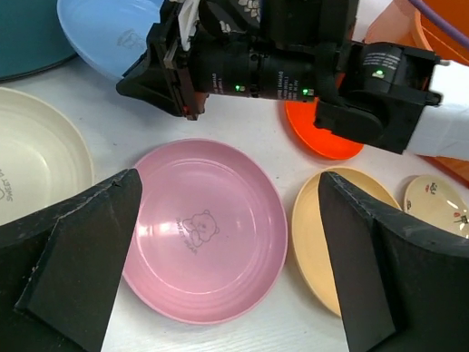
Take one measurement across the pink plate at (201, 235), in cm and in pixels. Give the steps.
Real size ≈ 19.8 cm
Edge pixels: (197, 323), (220, 142)
Apparent size = √((220 - 197)² + (323 - 142)²) = 182 px
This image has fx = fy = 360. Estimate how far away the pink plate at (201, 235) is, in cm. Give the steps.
Distance from the camera = focal length × real size / apparent size = 360 × 19.8 / 182 = 39.2 cm
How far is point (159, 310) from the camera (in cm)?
34.1
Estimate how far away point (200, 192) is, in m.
0.424
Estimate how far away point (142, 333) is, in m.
0.341
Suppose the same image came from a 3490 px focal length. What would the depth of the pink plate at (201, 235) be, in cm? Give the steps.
Distance from the camera = focal length × real size / apparent size = 3490 × 19.8 / 182 = 379.7 cm
